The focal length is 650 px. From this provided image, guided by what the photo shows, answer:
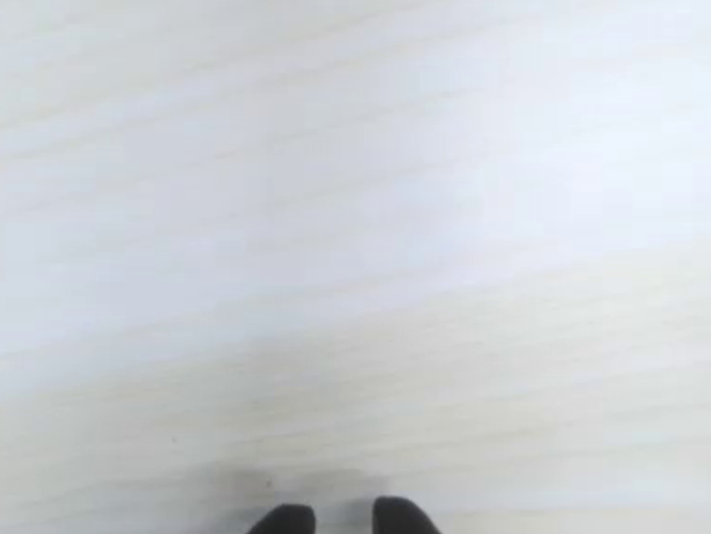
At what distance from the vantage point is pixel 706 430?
132 millimetres

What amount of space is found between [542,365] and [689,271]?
0.032 metres

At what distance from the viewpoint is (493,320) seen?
132 millimetres

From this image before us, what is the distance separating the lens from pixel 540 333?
132 mm

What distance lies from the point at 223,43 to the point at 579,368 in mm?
95

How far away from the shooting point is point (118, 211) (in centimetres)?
12.8

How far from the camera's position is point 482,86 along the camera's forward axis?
0.135 metres

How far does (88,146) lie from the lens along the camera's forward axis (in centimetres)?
12.9

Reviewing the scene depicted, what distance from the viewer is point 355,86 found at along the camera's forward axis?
0.133m

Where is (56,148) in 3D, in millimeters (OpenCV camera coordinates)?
(-61, -25, 128)

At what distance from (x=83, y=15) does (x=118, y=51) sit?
10mm

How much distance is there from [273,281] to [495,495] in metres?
0.061

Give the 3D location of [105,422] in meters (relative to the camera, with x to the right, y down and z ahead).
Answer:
(-0.051, 0.032, 0.125)

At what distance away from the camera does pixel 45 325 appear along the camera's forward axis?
0.412 feet

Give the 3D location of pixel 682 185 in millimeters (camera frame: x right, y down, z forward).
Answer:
(60, -15, 135)

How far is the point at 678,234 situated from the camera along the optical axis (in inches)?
5.30

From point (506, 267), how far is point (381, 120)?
1.49 inches
